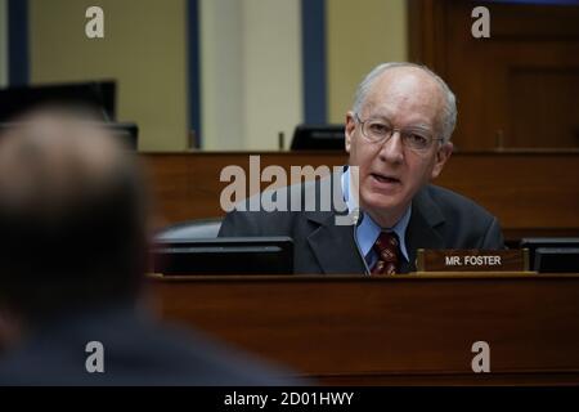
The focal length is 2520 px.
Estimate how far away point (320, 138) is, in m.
9.852
